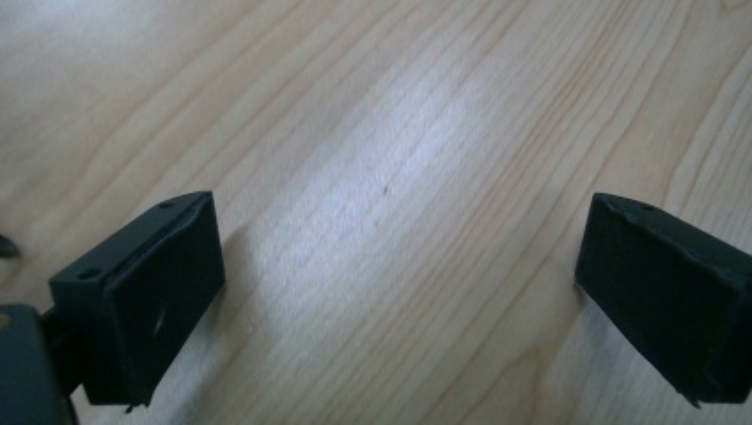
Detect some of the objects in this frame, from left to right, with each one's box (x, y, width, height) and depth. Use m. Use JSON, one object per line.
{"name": "black object", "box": [0, 193, 225, 230], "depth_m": 0.063}
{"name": "black object", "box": [0, 236, 20, 23], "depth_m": 0.098}
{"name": "black object", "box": [576, 193, 176, 214], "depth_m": 0.068}

